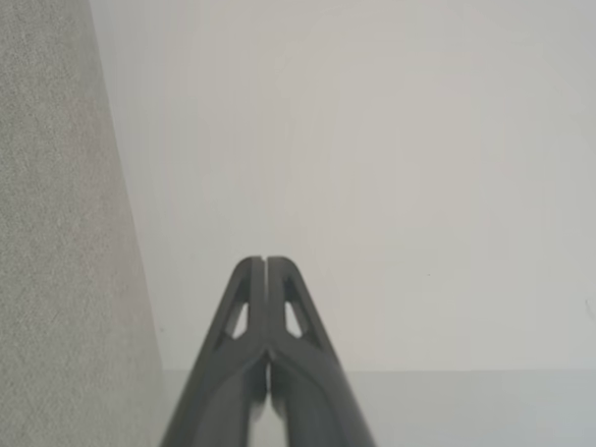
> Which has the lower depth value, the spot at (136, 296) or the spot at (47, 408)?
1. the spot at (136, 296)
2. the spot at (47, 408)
2.
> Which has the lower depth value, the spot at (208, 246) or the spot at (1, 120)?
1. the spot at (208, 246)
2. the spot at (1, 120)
2.
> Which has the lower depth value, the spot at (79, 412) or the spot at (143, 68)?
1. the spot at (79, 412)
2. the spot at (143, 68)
1.
